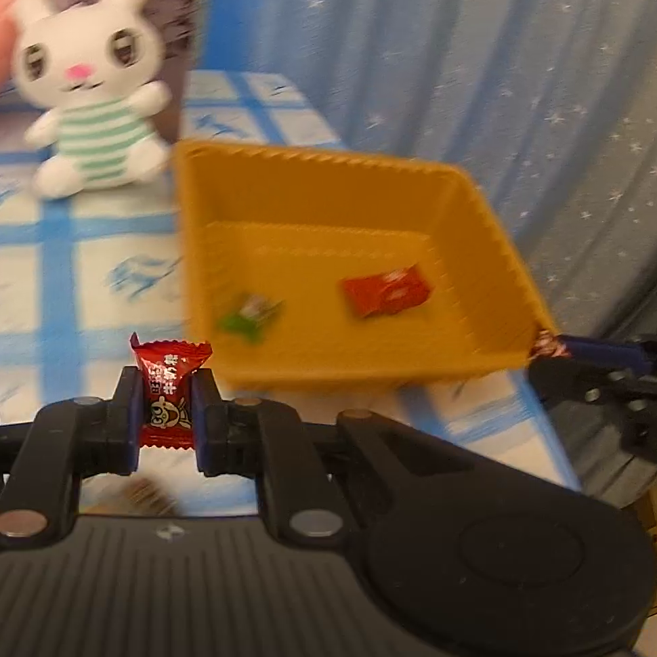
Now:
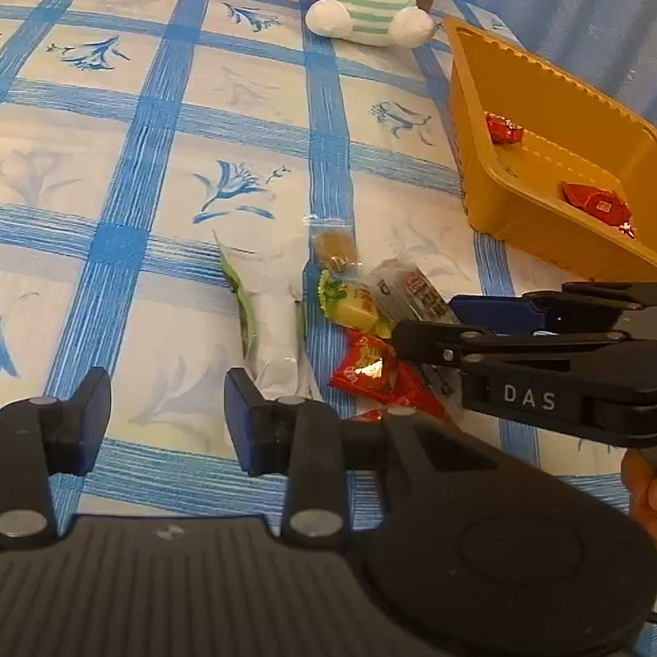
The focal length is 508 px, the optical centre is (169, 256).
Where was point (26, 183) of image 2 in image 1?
out of view
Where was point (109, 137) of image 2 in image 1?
out of view
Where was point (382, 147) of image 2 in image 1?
[116, 325]
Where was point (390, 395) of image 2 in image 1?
hidden
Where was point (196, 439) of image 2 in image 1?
out of view
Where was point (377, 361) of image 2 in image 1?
hidden
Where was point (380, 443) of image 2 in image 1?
on the gripper
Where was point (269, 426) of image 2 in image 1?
on the gripper
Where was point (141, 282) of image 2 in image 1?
out of view
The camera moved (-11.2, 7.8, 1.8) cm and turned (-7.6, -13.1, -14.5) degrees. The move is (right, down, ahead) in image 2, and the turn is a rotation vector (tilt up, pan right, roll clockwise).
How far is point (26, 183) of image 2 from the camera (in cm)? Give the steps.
Match in image 1: out of view, so can't triangulate
Depth ≈ 28.4 cm
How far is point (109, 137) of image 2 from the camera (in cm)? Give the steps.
Match in image 1: out of view, so can't triangulate
Depth ≈ 31.2 cm
